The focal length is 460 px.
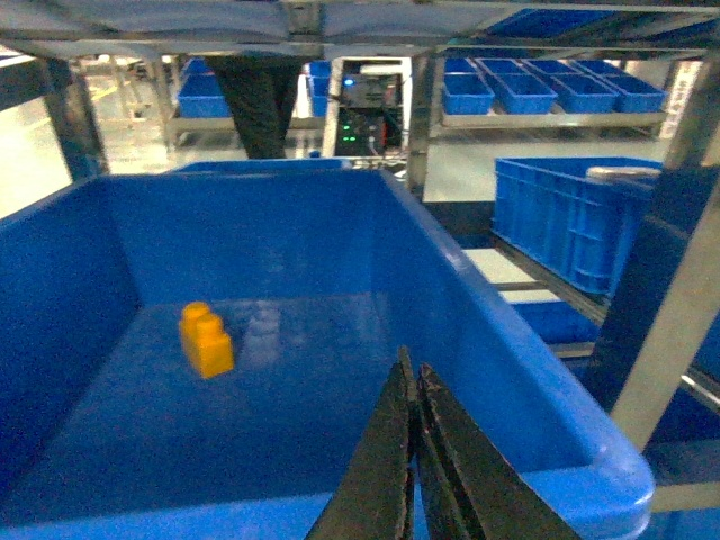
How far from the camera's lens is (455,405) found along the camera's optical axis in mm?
85

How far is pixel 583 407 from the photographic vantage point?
174 mm

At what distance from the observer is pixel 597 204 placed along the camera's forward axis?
629 millimetres

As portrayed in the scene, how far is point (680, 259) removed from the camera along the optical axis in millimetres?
243

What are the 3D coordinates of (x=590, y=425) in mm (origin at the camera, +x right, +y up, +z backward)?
(77, -52, -165)

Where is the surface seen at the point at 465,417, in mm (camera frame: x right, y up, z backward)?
(16, -24, -81)

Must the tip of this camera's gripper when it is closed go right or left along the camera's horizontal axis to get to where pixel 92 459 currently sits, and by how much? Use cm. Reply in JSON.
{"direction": "left", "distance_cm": 23.9}

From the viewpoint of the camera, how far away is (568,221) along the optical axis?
698mm

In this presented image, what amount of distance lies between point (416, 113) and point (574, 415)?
32.07 inches

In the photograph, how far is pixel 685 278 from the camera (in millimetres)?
248

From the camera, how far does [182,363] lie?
1.587 ft

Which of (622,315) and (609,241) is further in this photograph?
(609,241)

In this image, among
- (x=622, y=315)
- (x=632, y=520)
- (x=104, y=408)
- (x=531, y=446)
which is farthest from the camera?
(x=104, y=408)

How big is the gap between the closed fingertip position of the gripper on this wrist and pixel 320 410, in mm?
344

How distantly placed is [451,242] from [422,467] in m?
0.256

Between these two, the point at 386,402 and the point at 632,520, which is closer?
the point at 386,402

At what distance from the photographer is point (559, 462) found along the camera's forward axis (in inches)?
6.79

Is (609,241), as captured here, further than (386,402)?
Yes

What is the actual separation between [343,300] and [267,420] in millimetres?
223

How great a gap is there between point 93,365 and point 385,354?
11.84 inches

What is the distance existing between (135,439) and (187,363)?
0.104m

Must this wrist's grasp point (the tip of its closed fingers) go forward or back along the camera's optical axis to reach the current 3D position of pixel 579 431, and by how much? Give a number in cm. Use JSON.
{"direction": "forward", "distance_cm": 6.3}

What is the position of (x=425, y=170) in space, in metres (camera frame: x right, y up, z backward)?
(0.105, 0.231, -0.944)

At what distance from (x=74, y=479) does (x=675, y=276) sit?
438 millimetres

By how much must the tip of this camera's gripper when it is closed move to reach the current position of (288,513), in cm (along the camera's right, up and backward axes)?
(-3.4, -4.5, -3.4)

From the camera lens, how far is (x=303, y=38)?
59.6 cm

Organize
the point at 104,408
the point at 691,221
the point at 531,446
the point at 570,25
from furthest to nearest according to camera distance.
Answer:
the point at 570,25, the point at 104,408, the point at 691,221, the point at 531,446
